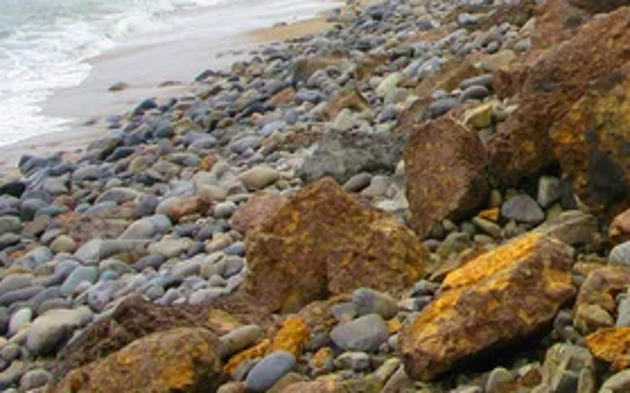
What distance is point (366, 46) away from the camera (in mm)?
11867

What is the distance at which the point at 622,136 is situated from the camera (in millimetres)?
5150

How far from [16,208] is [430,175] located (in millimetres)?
3726

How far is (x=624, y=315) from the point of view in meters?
3.99

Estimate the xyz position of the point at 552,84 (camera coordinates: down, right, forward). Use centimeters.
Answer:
(-48, 102, 565)

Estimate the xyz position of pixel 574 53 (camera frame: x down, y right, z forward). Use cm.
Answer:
(-63, 115, 581)

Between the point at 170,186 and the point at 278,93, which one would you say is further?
the point at 278,93

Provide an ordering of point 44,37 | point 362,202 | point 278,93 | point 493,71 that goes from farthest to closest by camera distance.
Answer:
point 44,37
point 278,93
point 493,71
point 362,202

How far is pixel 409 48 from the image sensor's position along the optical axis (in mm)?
10501

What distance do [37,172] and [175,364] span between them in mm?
5358

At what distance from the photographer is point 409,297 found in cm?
502

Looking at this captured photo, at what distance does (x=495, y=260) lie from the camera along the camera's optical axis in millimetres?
4515

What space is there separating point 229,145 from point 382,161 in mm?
2406

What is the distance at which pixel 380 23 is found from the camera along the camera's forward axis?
13.6 meters

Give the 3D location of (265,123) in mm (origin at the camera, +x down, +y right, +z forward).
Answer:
(-526, -354, 9612)

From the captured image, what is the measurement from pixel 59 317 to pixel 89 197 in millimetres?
2525

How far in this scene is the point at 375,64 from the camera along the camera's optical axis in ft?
33.7

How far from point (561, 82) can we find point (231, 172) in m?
3.12

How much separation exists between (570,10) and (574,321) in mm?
4052

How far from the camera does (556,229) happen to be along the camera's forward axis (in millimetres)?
5020

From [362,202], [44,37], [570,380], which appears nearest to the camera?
[570,380]

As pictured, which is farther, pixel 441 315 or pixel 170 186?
pixel 170 186

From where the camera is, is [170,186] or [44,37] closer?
[170,186]
